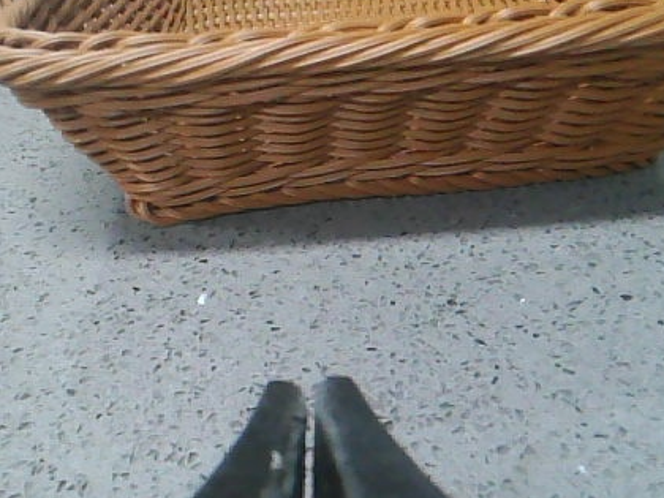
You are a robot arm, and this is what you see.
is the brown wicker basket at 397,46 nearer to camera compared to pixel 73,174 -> yes
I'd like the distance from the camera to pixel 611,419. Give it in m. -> It's roughly 0.174 metres from the lens.
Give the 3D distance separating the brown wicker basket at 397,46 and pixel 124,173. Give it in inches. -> Roughly 3.7 inches in a straight line.
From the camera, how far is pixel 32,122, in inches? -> 12.6 inches, roughly.
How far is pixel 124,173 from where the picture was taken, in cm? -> Pixel 124,173 sits about 23.5 centimetres away.
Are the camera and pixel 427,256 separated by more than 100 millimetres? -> yes
